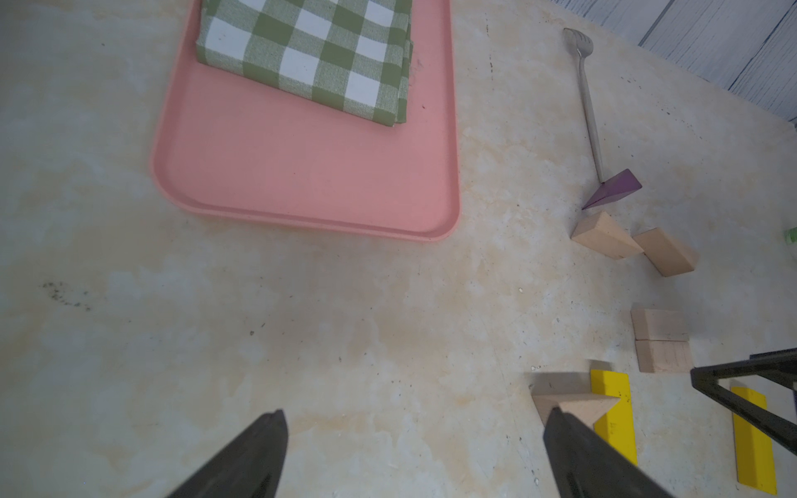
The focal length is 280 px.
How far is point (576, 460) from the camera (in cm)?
7.5
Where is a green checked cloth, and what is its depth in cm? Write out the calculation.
Location: (330, 50)
Opposite edges: (203, 62), (409, 62)
Size in pixels = 409 - 203 = 206 px
Real size ≈ 16.4 cm
Depth = focal length * real size / size in pixels = 280 * 16.4 / 206 = 22.3 cm
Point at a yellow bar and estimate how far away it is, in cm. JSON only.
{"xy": [610, 382], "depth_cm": 24.2}
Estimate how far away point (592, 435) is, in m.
0.078
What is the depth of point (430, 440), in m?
0.199
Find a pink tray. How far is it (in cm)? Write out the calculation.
Location: (258, 154)
Opposite edges: (160, 120), (455, 120)
Size in pixels = 455 - 160 = 295 px
Real size ≈ 22.9 cm
Depth = focal length * real size / size in pixels = 280 * 22.9 / 295 = 21.7 cm
